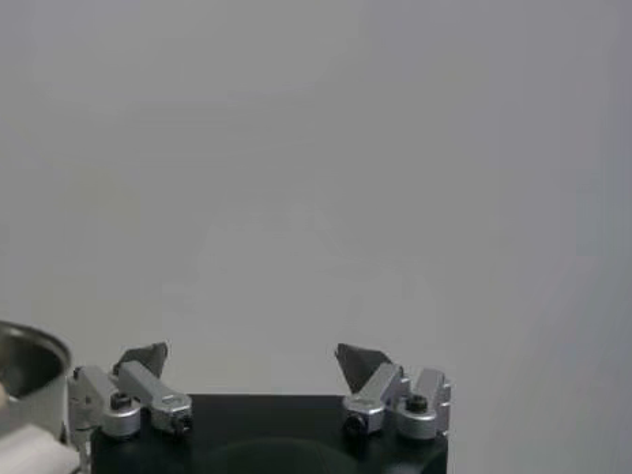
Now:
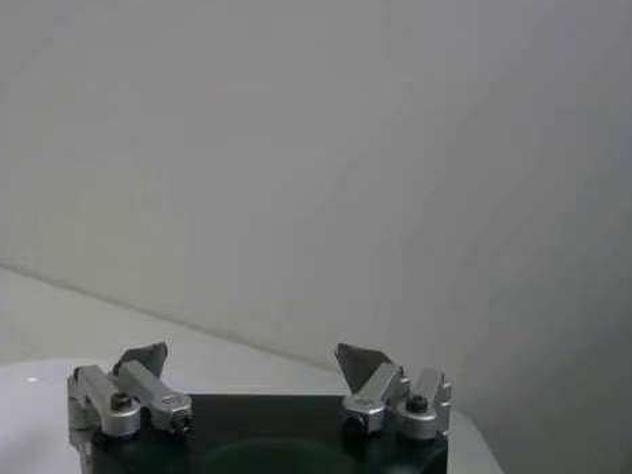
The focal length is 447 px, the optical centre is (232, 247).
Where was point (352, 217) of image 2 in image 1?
[529, 426]
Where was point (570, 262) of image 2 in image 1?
out of view
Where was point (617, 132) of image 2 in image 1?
out of view
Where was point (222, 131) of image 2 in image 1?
[359, 334]
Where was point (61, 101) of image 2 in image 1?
[192, 309]
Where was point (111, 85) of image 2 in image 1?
[238, 292]
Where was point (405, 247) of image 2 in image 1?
[612, 465]
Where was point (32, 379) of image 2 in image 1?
out of view
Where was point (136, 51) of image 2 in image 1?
[261, 259]
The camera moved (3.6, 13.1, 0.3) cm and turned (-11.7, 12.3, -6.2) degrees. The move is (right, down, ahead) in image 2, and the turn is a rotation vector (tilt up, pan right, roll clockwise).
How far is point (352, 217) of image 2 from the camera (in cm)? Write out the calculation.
Same point in image 1: (529, 426)
Lens distortion: small
Corrected for the turn = (529, 426) rotated by (11.7, -12.3, 6.2) degrees = (381, 336)
Disparity in y = 336 - 217 = 119 px
Pixels from centre = 336 - 247 = 89 px
Depth = (focal length · move down - pixels from centre · move ahead) / disparity = (447 · 13.1 - 89 · 0.3) / 119 = (5855.7 - 26.7) / 119 = 5829 / 119 = 49.0 cm
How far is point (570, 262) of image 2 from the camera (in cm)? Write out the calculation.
Same point in image 1: out of view, so can't triangulate
Depth ≈ 44.6 cm
